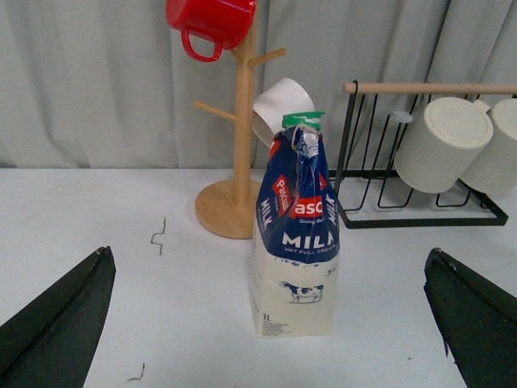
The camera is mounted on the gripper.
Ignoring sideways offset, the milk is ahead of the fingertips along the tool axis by 15.4 centimetres.
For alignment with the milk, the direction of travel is right.
